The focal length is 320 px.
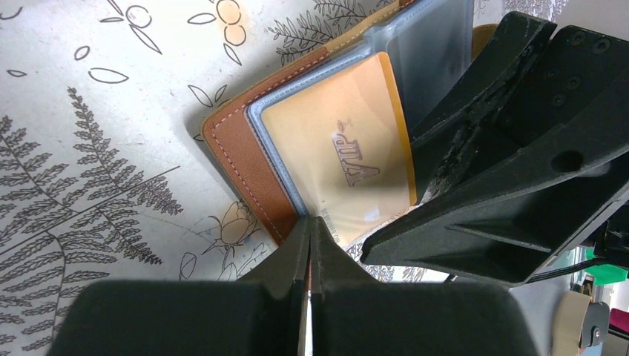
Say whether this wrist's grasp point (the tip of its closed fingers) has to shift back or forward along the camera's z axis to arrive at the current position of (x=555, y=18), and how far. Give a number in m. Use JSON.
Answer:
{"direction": "forward", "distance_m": 0.231}

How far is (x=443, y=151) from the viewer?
0.502 ft

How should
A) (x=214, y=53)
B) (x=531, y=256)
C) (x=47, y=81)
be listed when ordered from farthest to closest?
1. (x=531, y=256)
2. (x=214, y=53)
3. (x=47, y=81)

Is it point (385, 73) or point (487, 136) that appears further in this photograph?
point (487, 136)

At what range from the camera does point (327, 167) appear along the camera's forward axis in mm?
136

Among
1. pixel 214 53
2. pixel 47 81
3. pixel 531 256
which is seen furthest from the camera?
pixel 531 256

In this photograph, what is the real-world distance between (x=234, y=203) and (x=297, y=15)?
0.084 meters

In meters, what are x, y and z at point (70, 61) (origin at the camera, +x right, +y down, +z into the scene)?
(-0.068, -0.034, 0.088)

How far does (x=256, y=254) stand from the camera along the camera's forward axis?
0.456 ft

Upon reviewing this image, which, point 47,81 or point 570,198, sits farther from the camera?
point 570,198

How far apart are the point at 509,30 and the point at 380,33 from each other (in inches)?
2.41

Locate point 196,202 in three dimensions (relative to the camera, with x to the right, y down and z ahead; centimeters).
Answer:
(-4.4, 0.8, 11.8)

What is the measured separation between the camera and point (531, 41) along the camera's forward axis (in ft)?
0.440

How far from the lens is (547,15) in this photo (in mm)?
359

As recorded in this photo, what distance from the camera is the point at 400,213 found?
16.8cm

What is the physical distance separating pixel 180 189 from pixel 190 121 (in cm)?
2.4

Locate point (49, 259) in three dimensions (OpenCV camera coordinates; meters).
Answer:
(-0.077, 0.022, 0.091)

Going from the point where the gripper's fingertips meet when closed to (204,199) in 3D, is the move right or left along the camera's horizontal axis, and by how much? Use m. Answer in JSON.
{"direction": "left", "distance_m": 0.040}

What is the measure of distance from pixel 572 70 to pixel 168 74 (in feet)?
0.519

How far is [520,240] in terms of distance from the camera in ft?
0.428

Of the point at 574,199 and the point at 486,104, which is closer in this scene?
the point at 574,199

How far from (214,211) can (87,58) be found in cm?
6.3

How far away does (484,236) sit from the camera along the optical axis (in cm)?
12.9

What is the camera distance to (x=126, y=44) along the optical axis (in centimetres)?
9.6

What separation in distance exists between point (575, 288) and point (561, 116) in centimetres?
86.2

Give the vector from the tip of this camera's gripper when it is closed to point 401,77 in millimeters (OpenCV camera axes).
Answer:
(43, -68, 3)

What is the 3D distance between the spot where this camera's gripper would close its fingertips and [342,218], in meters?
0.016
